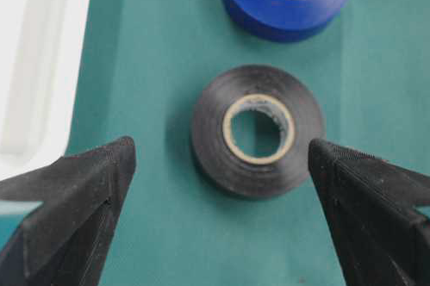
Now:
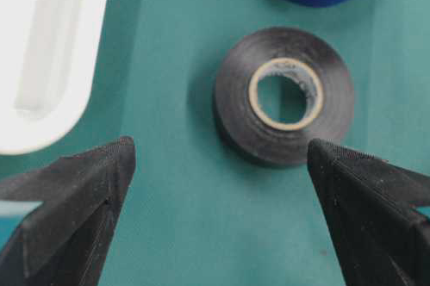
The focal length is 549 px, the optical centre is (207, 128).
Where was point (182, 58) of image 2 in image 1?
[159, 97]
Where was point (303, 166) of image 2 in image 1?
[279, 197]
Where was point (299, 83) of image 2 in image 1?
[272, 117]
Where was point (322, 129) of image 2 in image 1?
[295, 162]
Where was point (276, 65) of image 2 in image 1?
[248, 102]
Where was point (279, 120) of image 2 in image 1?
[253, 154]
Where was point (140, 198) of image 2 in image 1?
[122, 235]
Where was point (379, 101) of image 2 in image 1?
[350, 131]
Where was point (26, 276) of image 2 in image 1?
on the gripper
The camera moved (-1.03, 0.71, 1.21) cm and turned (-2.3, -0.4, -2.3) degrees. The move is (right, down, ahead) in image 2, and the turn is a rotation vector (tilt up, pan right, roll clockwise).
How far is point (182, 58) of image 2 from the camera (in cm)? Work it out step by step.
In image 1: (159, 97)
Lens distortion: small
With the camera's turn undone = (159, 97) rotated by (2.3, 0.4, 2.3) degrees = (164, 73)
Disparity in x = 164 - 182 = -18 px
Pixels from centre = 164 - 207 = -43 px
Depth = (focal length × move right - pixels from centre × move ahead) / disparity = (549 × (-1.03) - (-43) × 1.21) / (-18) = (-565.47 - (-52.03)) / (-18) = -513.44 / (-18) = 28.5 cm
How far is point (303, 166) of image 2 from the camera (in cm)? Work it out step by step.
In image 1: (279, 197)
Lens distortion: small
With the camera's turn undone = (279, 197) rotated by (2.3, 0.4, 2.3) degrees = (280, 178)
Disparity in x = 280 - 303 = -23 px
Pixels from centre = 280 - 207 = 73 px
Depth = (focal length × move right - pixels from centre × move ahead) / disparity = (549 × (-1.03) - 73 × 1.21) / (-23) = (-565.47 - 88.33) / (-23) = -653.8 / (-23) = 28.4 cm
